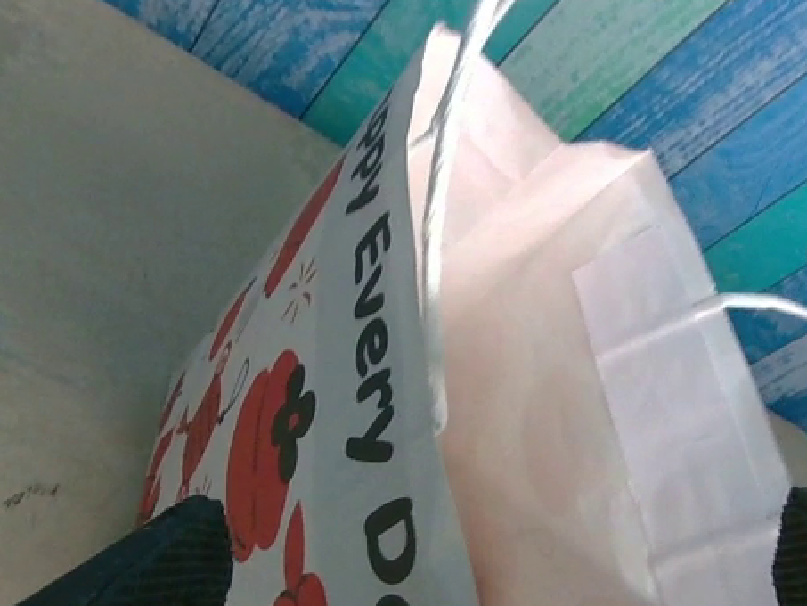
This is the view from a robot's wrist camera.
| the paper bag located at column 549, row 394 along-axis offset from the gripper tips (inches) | 6.5 |
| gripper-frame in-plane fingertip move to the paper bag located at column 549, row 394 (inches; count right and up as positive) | 0.8, -3.8 |
